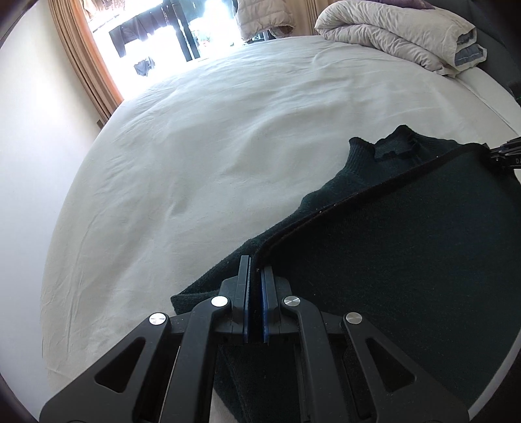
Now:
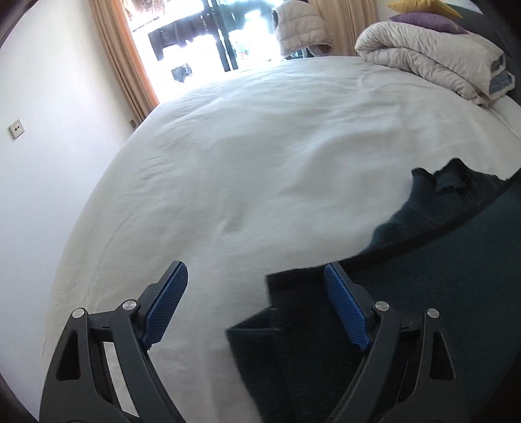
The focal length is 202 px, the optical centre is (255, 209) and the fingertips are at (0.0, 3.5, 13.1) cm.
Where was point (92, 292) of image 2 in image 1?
[74, 286]
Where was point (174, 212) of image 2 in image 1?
[134, 204]
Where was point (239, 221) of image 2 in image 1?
[184, 204]
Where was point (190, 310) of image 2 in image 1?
[148, 284]
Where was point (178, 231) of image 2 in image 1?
[137, 219]
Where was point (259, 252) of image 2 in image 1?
[200, 228]
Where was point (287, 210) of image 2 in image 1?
[226, 188]
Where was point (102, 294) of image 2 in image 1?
[82, 286]
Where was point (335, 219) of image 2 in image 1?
[268, 192]
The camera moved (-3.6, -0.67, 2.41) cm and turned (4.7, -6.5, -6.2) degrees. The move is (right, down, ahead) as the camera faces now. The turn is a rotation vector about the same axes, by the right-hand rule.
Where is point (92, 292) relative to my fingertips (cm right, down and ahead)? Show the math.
Same point in image 1: (74, 286)
Lens distortion: too large to triangulate
Estimated depth ≈ 15.5 cm
Right of the camera ≈ -18.2 cm
Down from the camera ≈ 9.3 cm
From the fingertips = (right, down, depth) - fingertips = (-18.2, 9.3, 15.5) - (0.0, 3.5, 13.1) = (-18.2, 5.8, 2.4) cm
Is that point where the fingertips would close? no
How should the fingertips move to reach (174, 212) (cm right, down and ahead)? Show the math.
Same point in image 1: (134, 204)
Lens distortion: too large to triangulate
Estimated depth ≈ 21.6 cm
Right of the camera ≈ -9.1 cm
Down from the camera ≈ 0.4 cm
From the fingertips = (right, down, depth) - fingertips = (-9.1, 0.4, 21.6) - (0.0, 3.5, 13.1) = (-9.1, -3.1, 8.5) cm
Is that point where the fingertips would close? no
